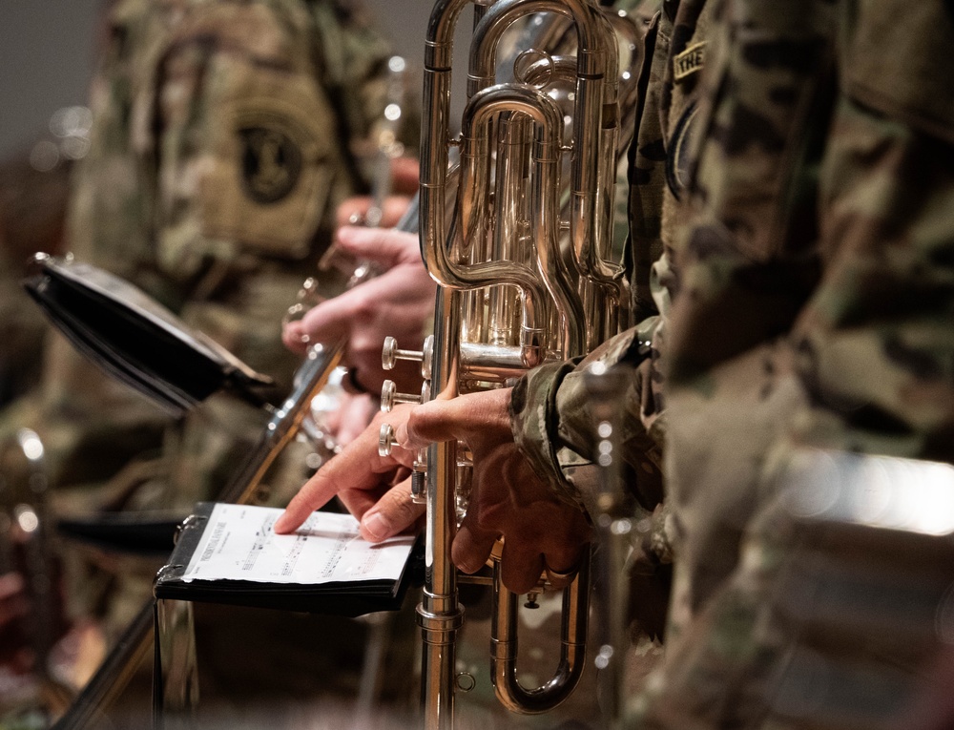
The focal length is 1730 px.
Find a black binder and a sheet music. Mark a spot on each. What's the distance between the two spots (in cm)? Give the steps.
Black binder: at (280, 592), depth ≈ 110.6 cm
Sheet music: at (291, 553), depth ≈ 118.1 cm
Difference across the image ≈ 1.6 cm
Depth difference = 118.1 − 110.6 = 7.5 cm
Distance = √(difference across the image² + depth difference²) = √(1.6² + 7.5²) = 7.7 cm
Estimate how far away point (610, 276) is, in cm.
120.2
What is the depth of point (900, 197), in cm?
83.3
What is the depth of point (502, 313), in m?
1.26
